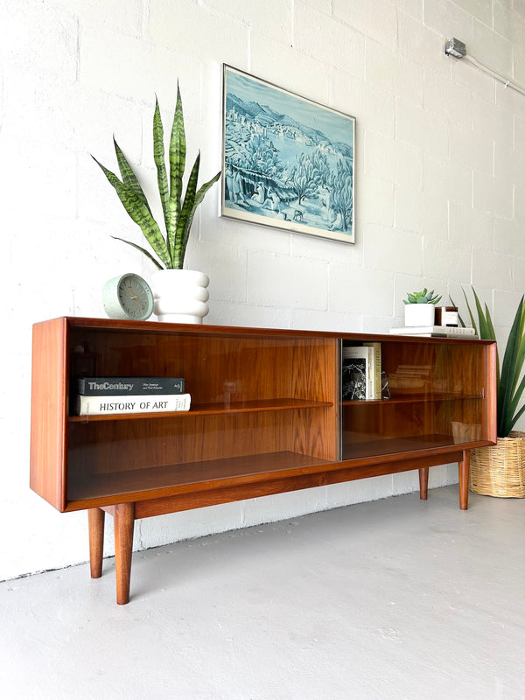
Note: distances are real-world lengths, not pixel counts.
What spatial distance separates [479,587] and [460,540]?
0.43 meters

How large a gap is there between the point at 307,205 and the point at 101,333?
124cm

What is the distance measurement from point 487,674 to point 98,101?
1.99 meters

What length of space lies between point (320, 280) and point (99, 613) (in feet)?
5.22

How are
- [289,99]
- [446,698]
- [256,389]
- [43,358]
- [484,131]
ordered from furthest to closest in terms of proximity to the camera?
[484,131] > [289,99] > [256,389] > [43,358] > [446,698]

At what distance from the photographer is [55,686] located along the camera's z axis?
116cm

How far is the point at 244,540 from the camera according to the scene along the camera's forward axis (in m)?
2.08

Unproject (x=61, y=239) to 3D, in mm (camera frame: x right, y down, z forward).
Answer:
(-657, -362, 1798)

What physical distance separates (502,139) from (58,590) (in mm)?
3420

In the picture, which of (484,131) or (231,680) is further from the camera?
(484,131)

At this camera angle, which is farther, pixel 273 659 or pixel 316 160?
pixel 316 160

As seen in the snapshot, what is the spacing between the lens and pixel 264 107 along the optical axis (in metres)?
2.27

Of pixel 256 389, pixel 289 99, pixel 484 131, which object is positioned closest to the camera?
pixel 256 389

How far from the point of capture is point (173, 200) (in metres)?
1.74

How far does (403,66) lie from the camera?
9.32 feet

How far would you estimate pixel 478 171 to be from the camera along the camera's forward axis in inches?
128

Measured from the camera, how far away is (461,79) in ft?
10.3

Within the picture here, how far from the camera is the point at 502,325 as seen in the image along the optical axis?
343 cm

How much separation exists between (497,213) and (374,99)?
3.88 ft

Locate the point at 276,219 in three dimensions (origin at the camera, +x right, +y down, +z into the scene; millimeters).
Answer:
(57, -549, 2307)

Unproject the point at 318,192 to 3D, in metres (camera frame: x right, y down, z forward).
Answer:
(0.25, -0.70, 2.45)

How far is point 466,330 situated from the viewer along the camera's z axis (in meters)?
2.55

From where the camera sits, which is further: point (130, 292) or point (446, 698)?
point (130, 292)
